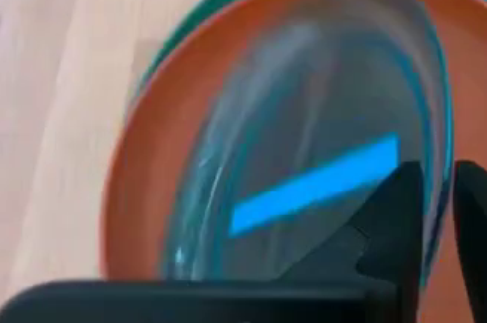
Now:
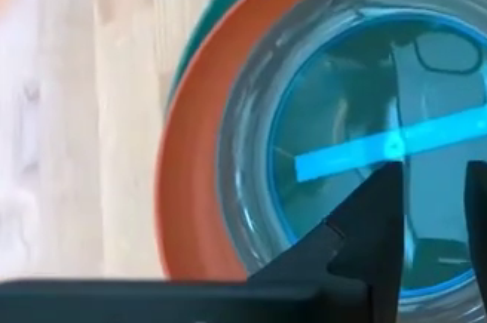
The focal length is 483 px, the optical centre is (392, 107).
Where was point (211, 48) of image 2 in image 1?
[207, 32]
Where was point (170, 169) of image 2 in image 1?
[131, 140]
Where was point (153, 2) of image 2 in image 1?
out of view
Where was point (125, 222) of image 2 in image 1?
[59, 180]
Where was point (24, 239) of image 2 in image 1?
out of view
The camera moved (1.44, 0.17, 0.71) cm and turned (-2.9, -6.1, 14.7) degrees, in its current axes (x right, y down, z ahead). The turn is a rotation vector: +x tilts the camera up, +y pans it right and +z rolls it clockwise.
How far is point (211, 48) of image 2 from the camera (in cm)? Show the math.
In image 1: (207, 32)
Lens distortion: small
With the camera's turn undone = (207, 32) rotated by (2.9, 6.1, -14.7) degrees = (247, 52)
Disparity in x = 247 - 211 = 36 px
Pixels from centre = 247 - 392 = -145 px
Depth = (focal length * move right - pixels from centre * move ahead) / disparity = (483 * 1.44 - (-145) * 0.71) / 36 = (695.52 - (-102.95)) / 36 = 798.47 / 36 = 22.2 cm
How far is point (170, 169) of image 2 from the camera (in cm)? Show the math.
In image 1: (131, 140)
Lens distortion: small
With the camera's turn undone = (131, 140) rotated by (2.9, 6.1, -14.7) degrees = (207, 170)
Disparity in x = 207 - 170 = 37 px
Pixels from centre = 207 - 392 = -185 px
Depth = (focal length * move right - pixels from centre * move ahead) / disparity = (483 * 1.44 - (-185) * 0.71) / 37 = (695.52 - (-131.35)) / 37 = 826.87 / 37 = 22.3 cm
